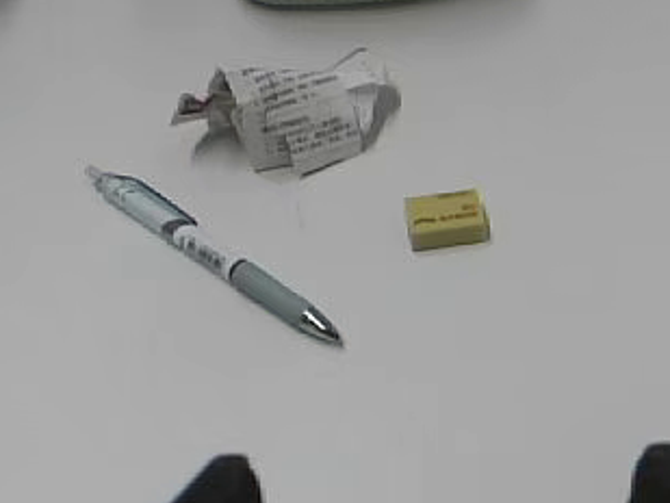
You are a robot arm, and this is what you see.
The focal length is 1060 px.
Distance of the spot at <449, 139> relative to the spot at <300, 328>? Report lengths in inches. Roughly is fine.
around 5 inches

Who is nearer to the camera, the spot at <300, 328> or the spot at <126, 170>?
the spot at <300, 328>

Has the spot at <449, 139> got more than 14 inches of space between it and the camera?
yep

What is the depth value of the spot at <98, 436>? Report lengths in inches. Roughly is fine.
around 16 inches

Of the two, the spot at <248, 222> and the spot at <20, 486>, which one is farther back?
the spot at <248, 222>

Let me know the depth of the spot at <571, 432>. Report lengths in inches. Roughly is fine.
around 15 inches

